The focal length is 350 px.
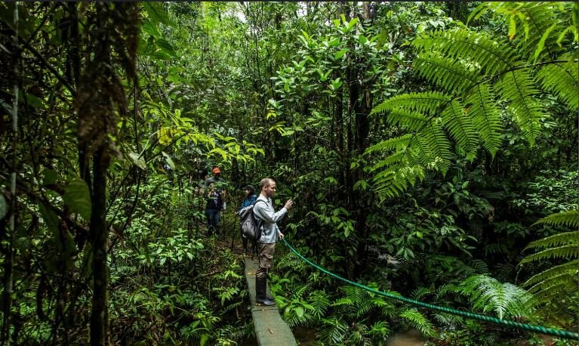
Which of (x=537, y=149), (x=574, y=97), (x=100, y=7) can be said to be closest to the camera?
(x=100, y=7)

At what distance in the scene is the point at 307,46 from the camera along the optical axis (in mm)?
4465

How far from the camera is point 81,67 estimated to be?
5.69ft

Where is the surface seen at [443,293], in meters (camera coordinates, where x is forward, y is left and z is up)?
(5.00, -2.21, -1.72)

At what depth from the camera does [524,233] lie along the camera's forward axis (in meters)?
5.60

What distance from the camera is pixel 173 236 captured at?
16.3 ft

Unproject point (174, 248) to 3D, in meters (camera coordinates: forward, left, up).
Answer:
(4.71, 1.56, -1.02)

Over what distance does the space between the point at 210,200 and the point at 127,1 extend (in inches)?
233

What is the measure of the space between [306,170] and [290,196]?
20.3 inches

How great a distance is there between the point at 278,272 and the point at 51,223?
4874 mm

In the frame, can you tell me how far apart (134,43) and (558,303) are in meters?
2.22

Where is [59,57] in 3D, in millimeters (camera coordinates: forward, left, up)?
(1638, 1079, 543)

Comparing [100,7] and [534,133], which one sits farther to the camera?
[534,133]

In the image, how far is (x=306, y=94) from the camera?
496 centimetres

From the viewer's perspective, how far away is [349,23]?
167 inches

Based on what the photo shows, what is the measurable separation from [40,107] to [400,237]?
14.6 ft

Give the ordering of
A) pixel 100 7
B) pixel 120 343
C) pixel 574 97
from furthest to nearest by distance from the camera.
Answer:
1. pixel 120 343
2. pixel 574 97
3. pixel 100 7

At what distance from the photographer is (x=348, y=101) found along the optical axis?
17.7 feet

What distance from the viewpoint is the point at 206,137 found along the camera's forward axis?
10.4 feet

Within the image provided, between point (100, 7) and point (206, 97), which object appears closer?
point (100, 7)

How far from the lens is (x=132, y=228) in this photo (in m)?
4.21

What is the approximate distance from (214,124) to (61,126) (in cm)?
407

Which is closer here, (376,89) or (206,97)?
(376,89)
